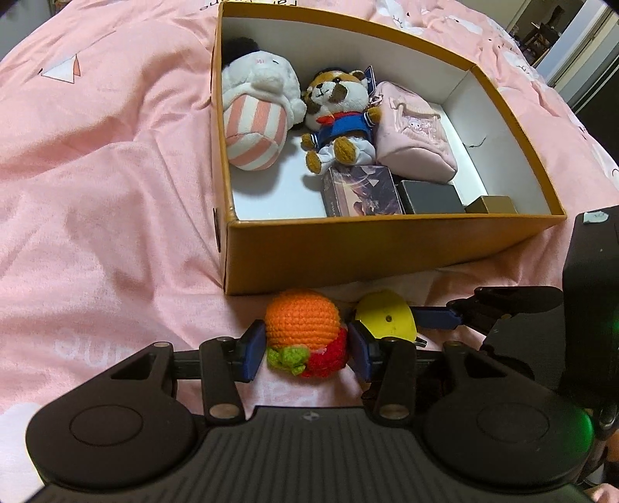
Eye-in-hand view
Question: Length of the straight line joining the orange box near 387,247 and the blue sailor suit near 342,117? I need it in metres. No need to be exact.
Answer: 0.14 metres

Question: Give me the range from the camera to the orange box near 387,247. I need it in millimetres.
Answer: 148 millimetres

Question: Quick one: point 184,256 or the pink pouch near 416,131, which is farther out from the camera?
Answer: The pink pouch near 416,131

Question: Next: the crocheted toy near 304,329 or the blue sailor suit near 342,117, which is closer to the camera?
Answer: The crocheted toy

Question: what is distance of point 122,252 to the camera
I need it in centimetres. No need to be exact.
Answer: 14 centimetres

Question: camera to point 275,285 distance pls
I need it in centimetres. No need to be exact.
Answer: 17 centimetres

